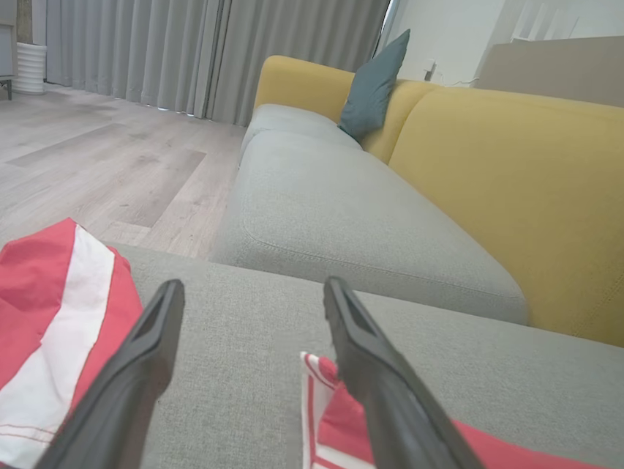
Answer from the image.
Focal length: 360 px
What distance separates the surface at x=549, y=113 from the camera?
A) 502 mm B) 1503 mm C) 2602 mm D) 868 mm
D) 868 mm

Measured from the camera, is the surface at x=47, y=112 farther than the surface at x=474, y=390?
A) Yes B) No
A) Yes

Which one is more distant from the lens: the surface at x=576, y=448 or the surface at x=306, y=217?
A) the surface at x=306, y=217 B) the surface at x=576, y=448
A) the surface at x=306, y=217

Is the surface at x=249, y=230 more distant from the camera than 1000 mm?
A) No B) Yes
A) No

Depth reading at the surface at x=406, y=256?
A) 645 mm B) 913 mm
A) 645 mm

